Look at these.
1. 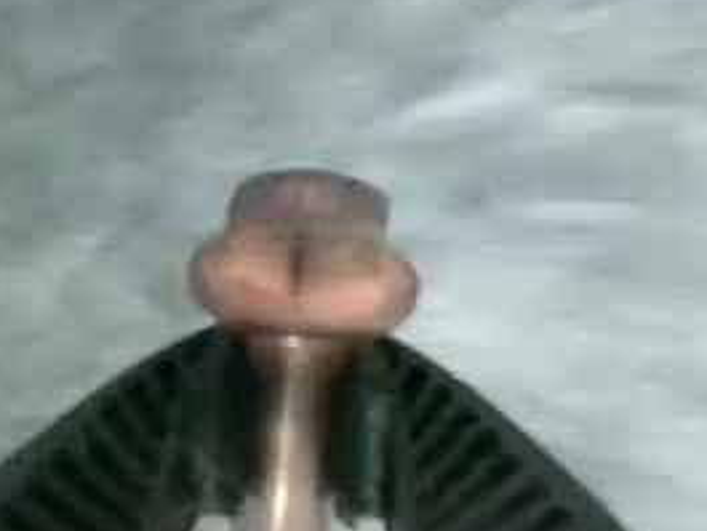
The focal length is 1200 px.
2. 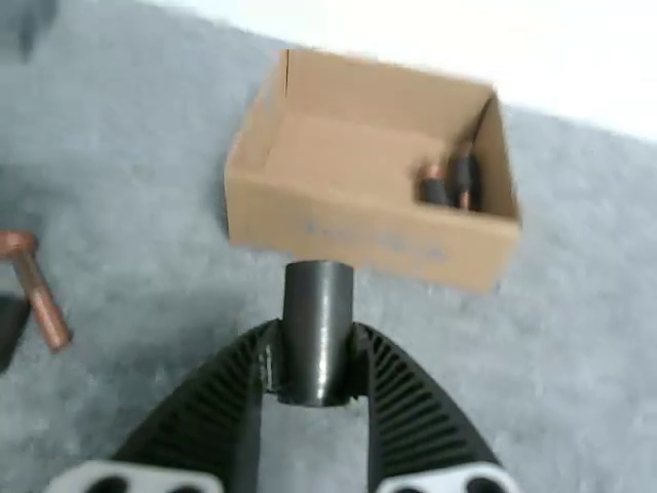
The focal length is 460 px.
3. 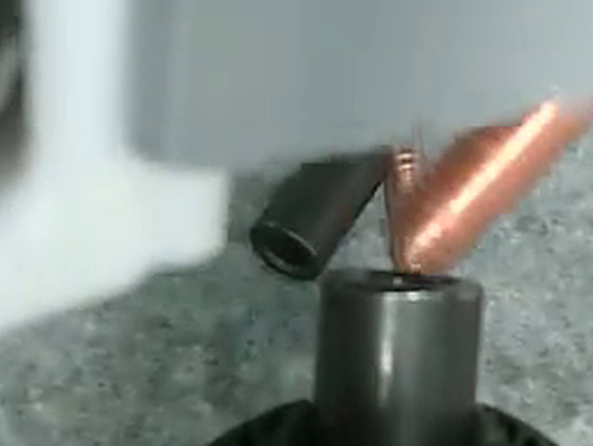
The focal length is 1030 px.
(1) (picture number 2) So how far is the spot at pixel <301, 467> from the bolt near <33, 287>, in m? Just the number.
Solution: 0.152
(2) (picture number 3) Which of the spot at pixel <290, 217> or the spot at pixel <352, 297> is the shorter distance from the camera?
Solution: spot at pixel <352, 297>
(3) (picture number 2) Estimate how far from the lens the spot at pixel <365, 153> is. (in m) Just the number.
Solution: 0.343
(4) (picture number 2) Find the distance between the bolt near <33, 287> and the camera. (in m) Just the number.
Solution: 0.222
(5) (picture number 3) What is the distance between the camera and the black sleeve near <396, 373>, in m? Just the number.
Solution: 0.116
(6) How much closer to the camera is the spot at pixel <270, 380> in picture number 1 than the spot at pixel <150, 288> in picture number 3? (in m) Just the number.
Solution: 0.103
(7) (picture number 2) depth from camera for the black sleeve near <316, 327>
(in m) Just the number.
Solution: 0.112
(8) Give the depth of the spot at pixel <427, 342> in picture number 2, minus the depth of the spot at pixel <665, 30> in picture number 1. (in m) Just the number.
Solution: 0.059
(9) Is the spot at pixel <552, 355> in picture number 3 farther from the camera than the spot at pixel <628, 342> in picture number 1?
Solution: Yes
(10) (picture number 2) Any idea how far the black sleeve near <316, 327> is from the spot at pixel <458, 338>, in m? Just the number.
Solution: 0.151
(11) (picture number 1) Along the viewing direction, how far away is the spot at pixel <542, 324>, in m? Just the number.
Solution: 0.192
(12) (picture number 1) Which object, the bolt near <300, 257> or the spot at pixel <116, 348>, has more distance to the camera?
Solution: spot at pixel <116, 348>
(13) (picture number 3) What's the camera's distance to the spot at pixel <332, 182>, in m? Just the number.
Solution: 0.232
